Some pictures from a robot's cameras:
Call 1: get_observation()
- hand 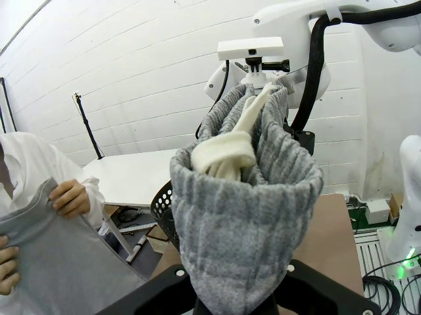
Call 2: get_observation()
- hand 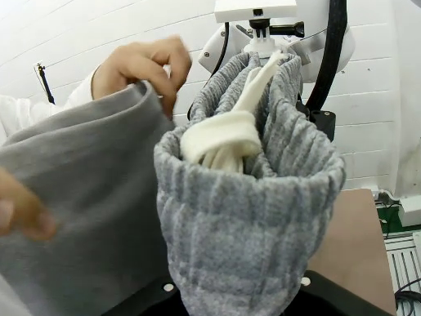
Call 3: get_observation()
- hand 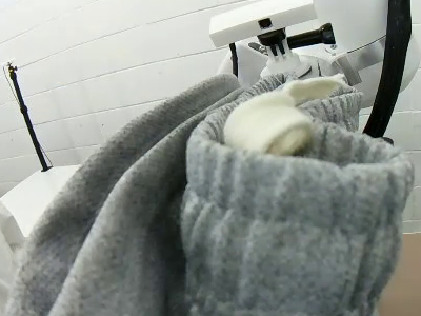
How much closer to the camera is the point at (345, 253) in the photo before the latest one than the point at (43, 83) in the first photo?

4.9 ft

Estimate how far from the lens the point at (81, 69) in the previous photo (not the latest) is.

6.4 ft

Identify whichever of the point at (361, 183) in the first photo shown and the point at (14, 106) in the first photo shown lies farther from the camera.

the point at (14, 106) in the first photo shown

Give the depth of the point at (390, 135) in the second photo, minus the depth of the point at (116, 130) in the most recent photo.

-1.5 ft

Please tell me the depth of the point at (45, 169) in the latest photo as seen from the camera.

5.8 ft

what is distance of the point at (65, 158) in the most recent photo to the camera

7.4 ft

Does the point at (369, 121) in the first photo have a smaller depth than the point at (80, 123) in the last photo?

yes

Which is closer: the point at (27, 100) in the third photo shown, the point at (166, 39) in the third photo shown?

the point at (166, 39) in the third photo shown

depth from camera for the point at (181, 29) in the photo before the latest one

5.4 ft

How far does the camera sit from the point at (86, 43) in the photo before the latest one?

6.0 ft

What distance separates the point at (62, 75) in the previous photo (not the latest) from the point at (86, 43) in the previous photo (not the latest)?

1.2 ft

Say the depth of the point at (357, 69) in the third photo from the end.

4.4 ft

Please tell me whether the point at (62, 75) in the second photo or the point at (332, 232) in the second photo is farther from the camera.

the point at (62, 75) in the second photo

